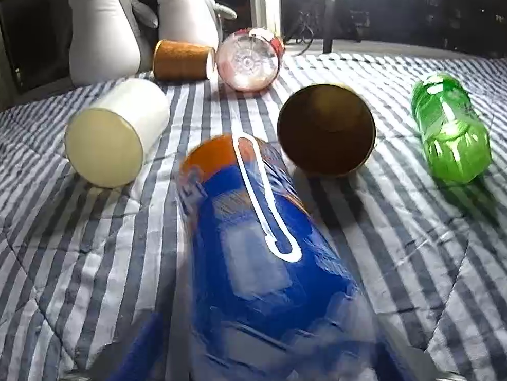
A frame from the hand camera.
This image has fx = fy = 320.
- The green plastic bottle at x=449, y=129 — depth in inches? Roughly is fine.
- About 8in.
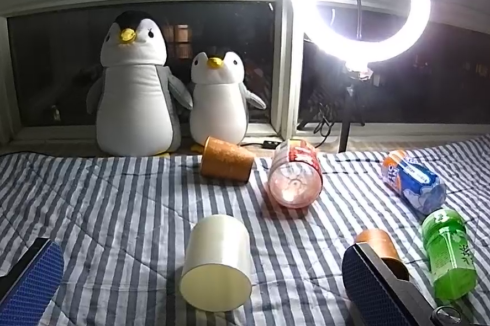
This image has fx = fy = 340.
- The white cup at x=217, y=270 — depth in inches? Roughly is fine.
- About 12in.
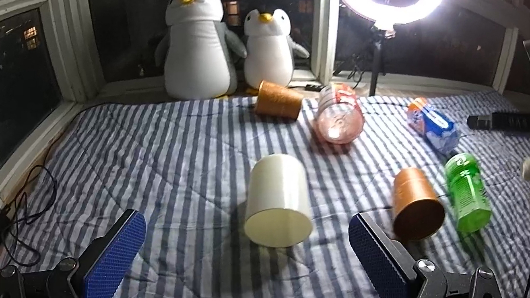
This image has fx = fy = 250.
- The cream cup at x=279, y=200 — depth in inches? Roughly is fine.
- About 10in.
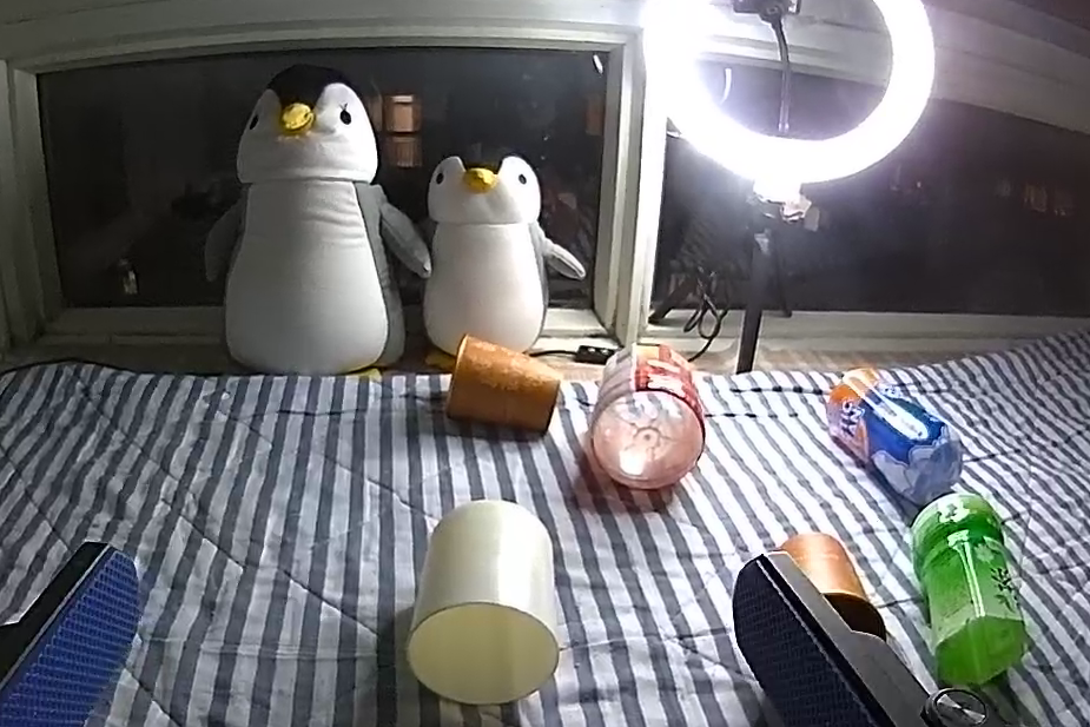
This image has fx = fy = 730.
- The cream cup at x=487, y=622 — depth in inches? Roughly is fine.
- About 13in.
